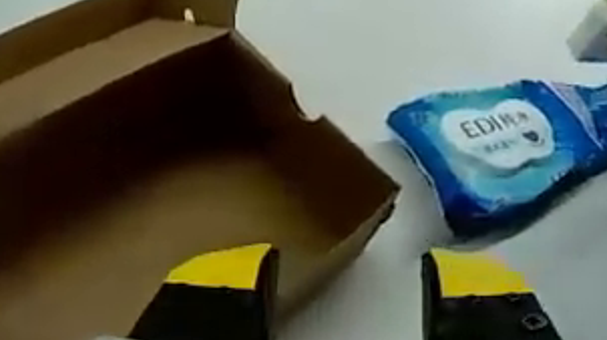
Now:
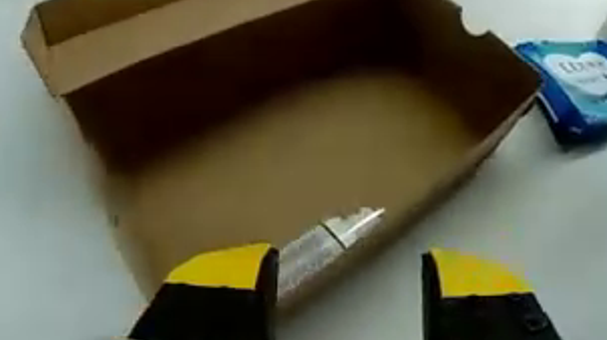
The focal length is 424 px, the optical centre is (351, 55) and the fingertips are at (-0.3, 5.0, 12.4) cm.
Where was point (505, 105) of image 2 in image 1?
[363, 205]
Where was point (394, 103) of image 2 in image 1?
[234, 197]
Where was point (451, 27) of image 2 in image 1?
[283, 105]
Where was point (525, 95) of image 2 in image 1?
[384, 196]
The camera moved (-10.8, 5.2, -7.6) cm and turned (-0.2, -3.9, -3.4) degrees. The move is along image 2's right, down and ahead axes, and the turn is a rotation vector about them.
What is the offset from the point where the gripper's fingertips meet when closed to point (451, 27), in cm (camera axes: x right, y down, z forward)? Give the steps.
Same point in image 1: (283, 105)
Lens distortion: small
Corrected for the turn = (283, 105) rotated by (0.2, 3.9, 3.4) degrees = (310, 100)
Parallax in x = 310 − 451 = -141 px
Pixels from centre = 310 − 351 = -41 px
Depth = (focal length × move right − pixels from centre × move ahead) ÷ parallax = (424 × (-10.8) − (-41) × (-7.6)) ÷ (-141) = (-4579.2 − 311.6) ÷ (-141) = -4890.8 ÷ (-141) = 34.7 cm
Right of the camera ≈ 8.3 cm
Down from the camera ≈ -2.4 cm
Offset = (right, down, depth) − fingertips = (8.3, -2.4, 34.7) − (-0.3, 5.0, 12.4) = (8.6, -7.4, 22.3) cm
Would the fingertips close on that exact spot? no
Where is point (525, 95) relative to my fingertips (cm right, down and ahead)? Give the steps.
Same point in image 1: (384, 196)
Lens distortion: too large to triangulate
Estimated depth ≈ 30.7 cm
Right of the camera ≈ 13.4 cm
Down from the camera ≈ 3.1 cm
Offset = (right, down, depth) − fingertips = (13.4, 3.1, 30.7) − (-0.3, 5.0, 12.4) = (13.7, -1.9, 18.3) cm
Would the fingertips close on that exact spot? no
